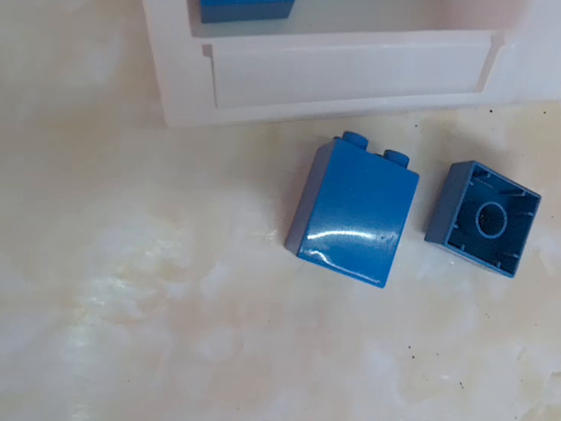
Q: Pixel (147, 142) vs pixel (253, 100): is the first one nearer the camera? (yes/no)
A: No
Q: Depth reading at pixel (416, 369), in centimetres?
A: 20.1 cm
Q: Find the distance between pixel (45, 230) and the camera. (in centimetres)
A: 18.6 cm
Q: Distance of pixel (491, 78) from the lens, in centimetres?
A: 16.4 cm
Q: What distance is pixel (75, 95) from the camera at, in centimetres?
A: 18.6 cm
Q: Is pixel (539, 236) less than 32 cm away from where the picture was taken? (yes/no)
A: Yes
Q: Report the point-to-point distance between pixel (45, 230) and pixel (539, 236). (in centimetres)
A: 18.7 cm
